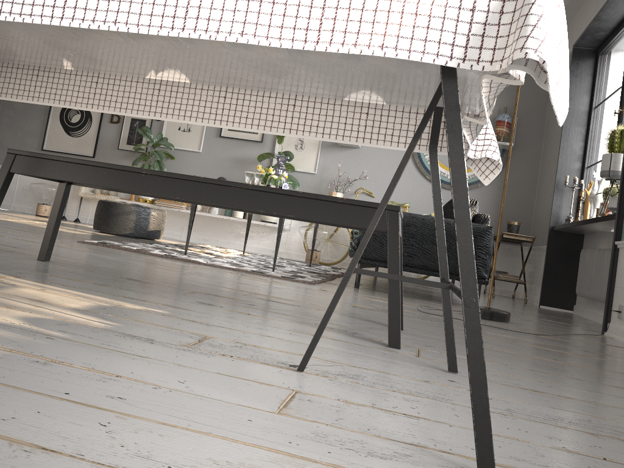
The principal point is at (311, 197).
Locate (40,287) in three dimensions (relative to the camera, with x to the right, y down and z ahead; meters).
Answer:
(-0.89, 0.30, 1.76)

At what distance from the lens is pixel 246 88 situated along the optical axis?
68.0 inches

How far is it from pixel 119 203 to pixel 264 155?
188 cm

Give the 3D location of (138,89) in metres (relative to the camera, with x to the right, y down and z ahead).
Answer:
(-0.59, -0.36, 1.82)

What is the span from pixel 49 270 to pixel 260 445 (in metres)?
1.74

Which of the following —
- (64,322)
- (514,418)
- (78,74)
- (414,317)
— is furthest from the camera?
(414,317)

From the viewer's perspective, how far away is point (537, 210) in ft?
19.9

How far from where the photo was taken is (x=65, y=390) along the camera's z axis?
0.87 metres

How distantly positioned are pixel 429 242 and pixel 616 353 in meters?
1.39

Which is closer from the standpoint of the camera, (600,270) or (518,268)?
(600,270)

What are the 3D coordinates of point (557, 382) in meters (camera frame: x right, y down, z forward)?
(0.72, 0.55, 1.59)

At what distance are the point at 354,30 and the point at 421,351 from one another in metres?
1.22

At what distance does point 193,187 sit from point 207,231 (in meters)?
5.05

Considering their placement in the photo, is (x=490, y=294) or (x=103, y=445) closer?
(x=103, y=445)

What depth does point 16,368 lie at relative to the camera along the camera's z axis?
94 cm

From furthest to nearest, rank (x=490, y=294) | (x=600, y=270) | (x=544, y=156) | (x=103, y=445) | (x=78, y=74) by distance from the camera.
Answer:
1. (x=544, y=156)
2. (x=600, y=270)
3. (x=490, y=294)
4. (x=78, y=74)
5. (x=103, y=445)

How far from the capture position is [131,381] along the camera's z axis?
0.96 meters

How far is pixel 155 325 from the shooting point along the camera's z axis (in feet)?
4.87

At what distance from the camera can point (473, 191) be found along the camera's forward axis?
634cm

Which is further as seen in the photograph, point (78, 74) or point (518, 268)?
point (518, 268)

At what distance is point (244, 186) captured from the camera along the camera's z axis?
75.1 inches

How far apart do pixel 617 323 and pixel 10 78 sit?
11.4ft

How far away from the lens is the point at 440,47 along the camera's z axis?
32.9 inches
